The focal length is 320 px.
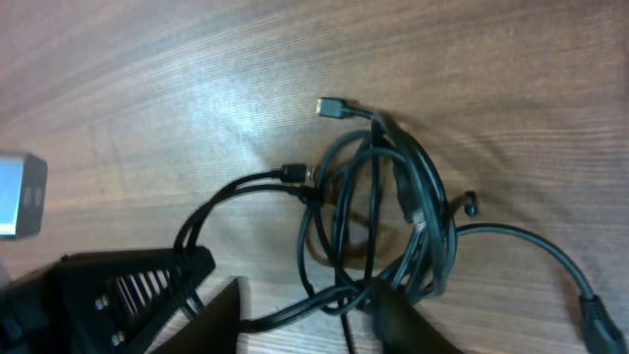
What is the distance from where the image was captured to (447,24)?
8.26 inches

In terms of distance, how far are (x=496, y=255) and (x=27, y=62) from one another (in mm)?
569

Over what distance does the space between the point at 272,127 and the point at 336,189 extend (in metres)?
0.077

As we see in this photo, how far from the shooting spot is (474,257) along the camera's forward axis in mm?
222

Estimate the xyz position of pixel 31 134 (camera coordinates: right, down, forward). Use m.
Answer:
(-0.378, -0.057, 0.426)

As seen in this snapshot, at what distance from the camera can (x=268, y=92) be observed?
0.271 m

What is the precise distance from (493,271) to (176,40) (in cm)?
33.4

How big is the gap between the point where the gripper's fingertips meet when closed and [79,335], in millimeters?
128

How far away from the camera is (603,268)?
19.3 centimetres

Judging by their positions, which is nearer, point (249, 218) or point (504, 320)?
point (504, 320)

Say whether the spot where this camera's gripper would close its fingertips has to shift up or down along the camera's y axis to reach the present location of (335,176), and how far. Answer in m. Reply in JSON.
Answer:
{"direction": "up", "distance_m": 0.035}

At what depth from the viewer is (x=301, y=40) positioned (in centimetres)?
25.3

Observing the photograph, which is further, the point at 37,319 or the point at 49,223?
the point at 49,223

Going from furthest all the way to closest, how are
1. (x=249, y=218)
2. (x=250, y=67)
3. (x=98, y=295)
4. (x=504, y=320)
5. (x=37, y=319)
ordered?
1. (x=249, y=218)
2. (x=250, y=67)
3. (x=504, y=320)
4. (x=98, y=295)
5. (x=37, y=319)

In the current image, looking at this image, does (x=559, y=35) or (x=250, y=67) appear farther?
(x=250, y=67)

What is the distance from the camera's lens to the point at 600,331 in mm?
190

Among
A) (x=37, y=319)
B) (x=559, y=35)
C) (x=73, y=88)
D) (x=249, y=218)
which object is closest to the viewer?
(x=37, y=319)

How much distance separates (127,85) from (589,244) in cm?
42.0

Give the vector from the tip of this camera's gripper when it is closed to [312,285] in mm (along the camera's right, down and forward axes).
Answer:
(1, 61, 184)

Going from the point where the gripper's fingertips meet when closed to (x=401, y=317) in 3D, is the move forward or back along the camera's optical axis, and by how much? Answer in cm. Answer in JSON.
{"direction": "back", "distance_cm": 2.7}

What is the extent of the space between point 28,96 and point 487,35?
1.750ft

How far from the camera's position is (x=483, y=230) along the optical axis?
0.701 feet

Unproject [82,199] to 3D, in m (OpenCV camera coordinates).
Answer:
(-0.290, 0.029, 0.399)

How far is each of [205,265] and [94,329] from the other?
0.063 metres

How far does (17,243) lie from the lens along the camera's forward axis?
0.479m

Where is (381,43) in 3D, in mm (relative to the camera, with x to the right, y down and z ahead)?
(51, -95, 228)

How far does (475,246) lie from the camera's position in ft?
0.725
